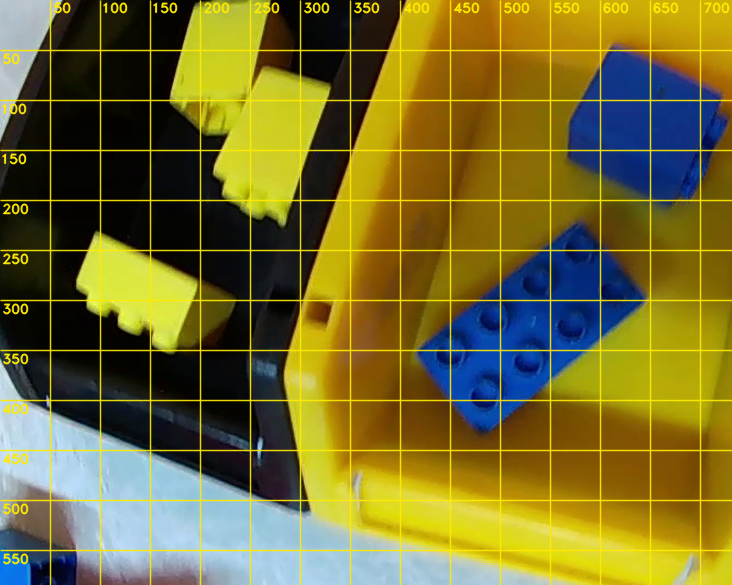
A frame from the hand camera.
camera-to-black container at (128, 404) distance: 217 millimeters.
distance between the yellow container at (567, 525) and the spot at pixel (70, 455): 194 millimeters.
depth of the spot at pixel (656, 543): 173 millimeters.
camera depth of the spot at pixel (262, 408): 182 millimeters.
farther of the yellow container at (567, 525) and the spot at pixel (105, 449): The spot at pixel (105, 449).
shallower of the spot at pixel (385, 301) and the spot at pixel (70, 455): The spot at pixel (385, 301).
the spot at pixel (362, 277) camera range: 176 millimeters.
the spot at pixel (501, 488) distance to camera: 200 millimeters.
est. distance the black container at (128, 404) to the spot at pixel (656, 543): 157 millimeters.
